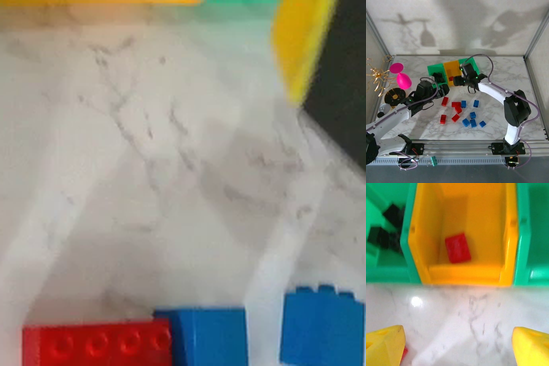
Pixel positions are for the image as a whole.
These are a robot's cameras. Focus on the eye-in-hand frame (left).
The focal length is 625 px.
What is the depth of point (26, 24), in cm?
29.9
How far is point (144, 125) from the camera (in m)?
0.33
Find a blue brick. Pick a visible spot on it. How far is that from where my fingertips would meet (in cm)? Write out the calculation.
Where the fingertips would meet: pixel (159, 325), depth ≈ 9.5 cm
Blue brick: pixel (204, 354), depth ≈ 27.3 cm
Ahead = object depth - fingertip depth = 27.3 - 9.5 = 17.8 cm
Right of the fingertips ≈ 2.1 cm
Down from the fingertips ≈ 6.8 cm
Straight-line distance = √(ahead² + right² + down²) = √(17.8² + 2.1² + 6.8²) = 19.2 cm
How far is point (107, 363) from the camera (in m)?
0.26
